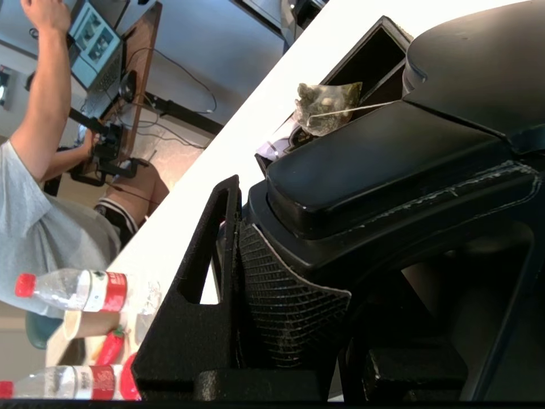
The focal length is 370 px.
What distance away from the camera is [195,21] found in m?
1.58

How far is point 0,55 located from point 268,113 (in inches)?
59.73

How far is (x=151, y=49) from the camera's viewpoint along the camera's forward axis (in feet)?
3.69

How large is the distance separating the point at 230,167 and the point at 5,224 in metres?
0.65

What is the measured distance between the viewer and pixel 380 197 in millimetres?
84

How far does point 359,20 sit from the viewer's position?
442 mm

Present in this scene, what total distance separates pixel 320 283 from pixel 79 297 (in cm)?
55.5

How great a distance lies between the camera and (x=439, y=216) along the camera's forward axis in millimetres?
82

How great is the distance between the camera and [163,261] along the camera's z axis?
2.088 ft

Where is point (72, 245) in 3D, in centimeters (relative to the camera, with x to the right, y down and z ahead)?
(-56.1, 11.6, 99.4)

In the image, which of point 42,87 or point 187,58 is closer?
point 42,87

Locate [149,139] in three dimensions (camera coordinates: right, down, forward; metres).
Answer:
(-0.468, -0.246, 1.373)

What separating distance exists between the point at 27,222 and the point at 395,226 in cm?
101.2

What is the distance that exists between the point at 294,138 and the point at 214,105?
1661 millimetres

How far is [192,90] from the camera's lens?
1767 millimetres

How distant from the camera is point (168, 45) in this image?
1639 millimetres

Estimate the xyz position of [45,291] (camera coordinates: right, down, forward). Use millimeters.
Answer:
(-331, 126, 510)

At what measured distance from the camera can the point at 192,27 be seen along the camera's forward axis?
1.60 m

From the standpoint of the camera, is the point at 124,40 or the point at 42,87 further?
the point at 124,40

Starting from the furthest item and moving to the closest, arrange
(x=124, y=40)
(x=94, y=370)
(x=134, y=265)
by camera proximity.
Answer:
(x=124, y=40) > (x=134, y=265) > (x=94, y=370)

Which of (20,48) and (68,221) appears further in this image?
(20,48)

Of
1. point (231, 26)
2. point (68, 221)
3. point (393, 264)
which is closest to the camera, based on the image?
point (393, 264)

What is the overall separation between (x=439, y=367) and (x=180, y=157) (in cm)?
179.5
